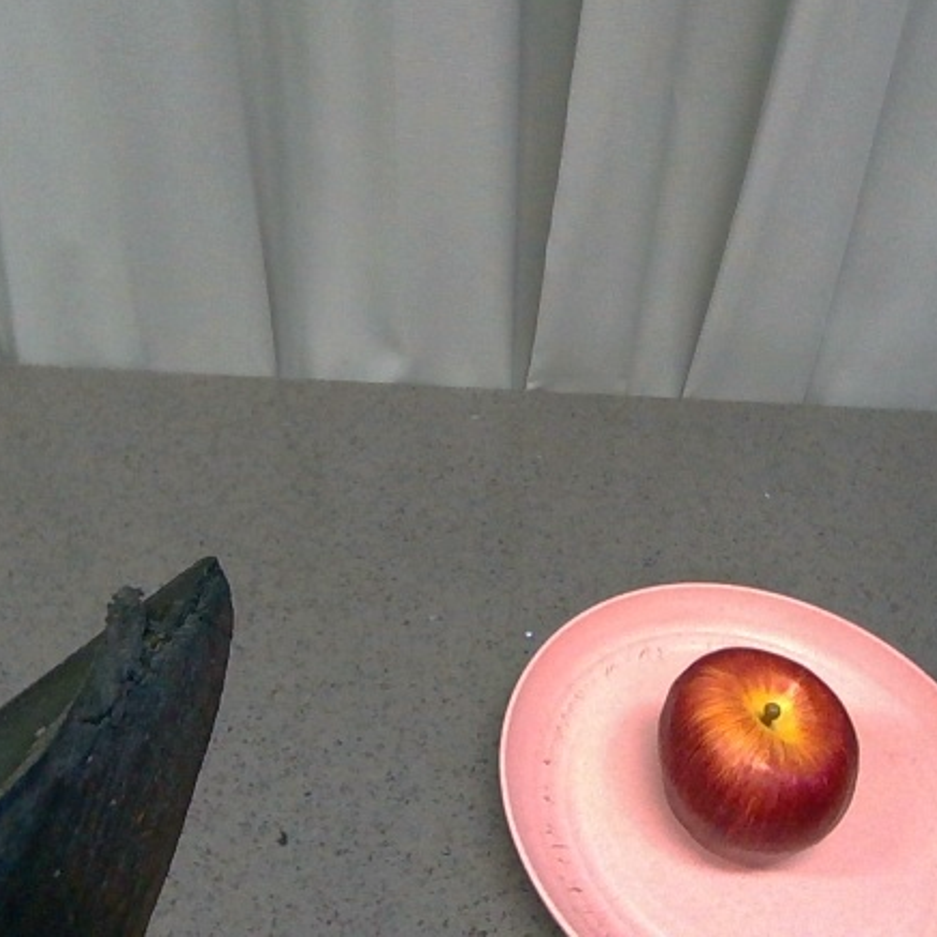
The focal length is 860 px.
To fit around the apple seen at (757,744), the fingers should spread 3.1 in.
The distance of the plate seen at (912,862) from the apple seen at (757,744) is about 4.1 in.
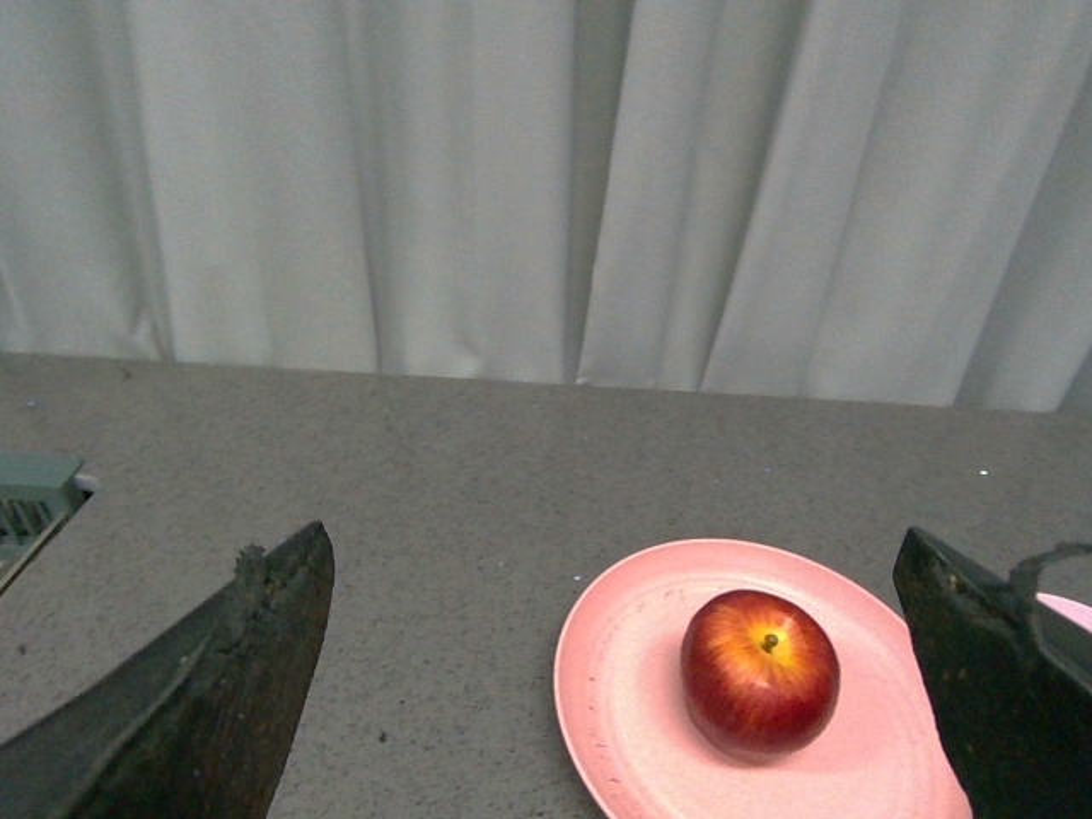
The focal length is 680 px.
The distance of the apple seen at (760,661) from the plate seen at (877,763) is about 4.0 in.
